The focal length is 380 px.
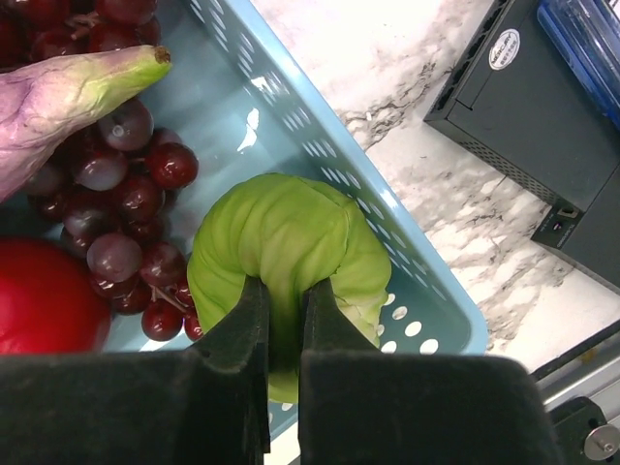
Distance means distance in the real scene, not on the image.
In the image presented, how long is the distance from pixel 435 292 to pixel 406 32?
0.444 feet

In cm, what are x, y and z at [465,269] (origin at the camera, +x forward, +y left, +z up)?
(23.5, -9.5, -2.1)

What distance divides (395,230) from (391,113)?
93mm

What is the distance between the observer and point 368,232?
139mm

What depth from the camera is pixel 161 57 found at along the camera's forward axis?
11.6 cm

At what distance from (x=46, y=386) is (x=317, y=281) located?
9.4 centimetres

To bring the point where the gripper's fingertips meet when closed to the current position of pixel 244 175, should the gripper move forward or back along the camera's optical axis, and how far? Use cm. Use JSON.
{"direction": "forward", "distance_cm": 5.0}

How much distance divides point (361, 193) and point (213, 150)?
9.1 centimetres

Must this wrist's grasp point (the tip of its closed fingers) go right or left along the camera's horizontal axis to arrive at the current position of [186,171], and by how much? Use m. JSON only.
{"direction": "left", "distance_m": 0.049}

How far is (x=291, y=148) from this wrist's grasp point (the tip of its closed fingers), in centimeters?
8.2

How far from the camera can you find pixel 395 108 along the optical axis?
20.6 centimetres

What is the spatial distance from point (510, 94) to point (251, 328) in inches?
6.84

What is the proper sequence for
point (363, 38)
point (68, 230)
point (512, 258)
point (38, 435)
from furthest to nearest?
point (512, 258)
point (363, 38)
point (68, 230)
point (38, 435)

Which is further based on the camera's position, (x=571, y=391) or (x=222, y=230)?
(x=571, y=391)

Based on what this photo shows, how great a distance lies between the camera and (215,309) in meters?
0.13

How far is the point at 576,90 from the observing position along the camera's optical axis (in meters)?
0.19

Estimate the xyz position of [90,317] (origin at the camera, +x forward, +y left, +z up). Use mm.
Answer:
(162, 96, -35)

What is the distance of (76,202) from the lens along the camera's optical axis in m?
0.15

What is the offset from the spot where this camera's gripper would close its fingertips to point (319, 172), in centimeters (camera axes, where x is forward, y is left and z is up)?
(5.0, -0.9, 5.2)

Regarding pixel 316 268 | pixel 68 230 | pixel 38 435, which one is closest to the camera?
pixel 38 435

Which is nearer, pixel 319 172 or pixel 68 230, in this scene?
pixel 68 230

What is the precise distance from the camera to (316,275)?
0.397 feet

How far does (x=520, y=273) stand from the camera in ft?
0.79

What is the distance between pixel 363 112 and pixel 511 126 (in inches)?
2.97

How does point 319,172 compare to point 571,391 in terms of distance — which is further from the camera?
point 571,391

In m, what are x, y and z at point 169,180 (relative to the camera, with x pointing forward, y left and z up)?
(0.162, 0.061, 0.023)

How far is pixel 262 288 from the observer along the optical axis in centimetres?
12.1
